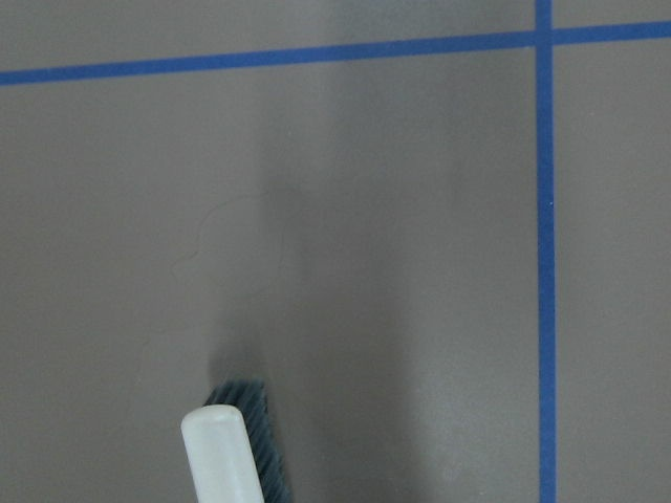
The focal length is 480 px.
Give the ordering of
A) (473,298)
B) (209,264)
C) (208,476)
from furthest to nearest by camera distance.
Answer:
(209,264) > (473,298) > (208,476)

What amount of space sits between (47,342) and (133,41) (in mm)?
223

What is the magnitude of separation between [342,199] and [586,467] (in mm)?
228

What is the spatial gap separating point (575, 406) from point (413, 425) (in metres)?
0.10

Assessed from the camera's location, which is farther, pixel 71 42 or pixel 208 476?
pixel 71 42

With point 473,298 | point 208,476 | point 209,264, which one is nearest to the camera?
point 208,476

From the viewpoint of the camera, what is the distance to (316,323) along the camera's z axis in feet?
1.06

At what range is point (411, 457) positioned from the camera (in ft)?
1.04

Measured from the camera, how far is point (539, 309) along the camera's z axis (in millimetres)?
302

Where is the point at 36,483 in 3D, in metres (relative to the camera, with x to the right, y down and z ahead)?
(-0.223, 0.174, 0.357)

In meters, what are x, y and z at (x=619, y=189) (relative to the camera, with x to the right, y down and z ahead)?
(0.171, -0.037, 0.293)

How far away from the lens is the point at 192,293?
0.33 metres

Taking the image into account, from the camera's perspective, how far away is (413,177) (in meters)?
0.31

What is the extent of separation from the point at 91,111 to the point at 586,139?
1.076 ft

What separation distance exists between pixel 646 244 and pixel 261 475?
280 millimetres

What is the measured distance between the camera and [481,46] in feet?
0.99

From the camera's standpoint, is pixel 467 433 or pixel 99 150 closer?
pixel 467 433

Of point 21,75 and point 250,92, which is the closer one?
point 250,92

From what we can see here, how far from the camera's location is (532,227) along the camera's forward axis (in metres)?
0.30

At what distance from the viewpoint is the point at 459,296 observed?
1.012 feet

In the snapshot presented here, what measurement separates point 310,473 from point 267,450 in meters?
0.03

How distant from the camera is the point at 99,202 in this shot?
0.34m

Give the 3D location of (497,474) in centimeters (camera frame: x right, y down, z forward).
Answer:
(10.3, 14.3, 30.9)
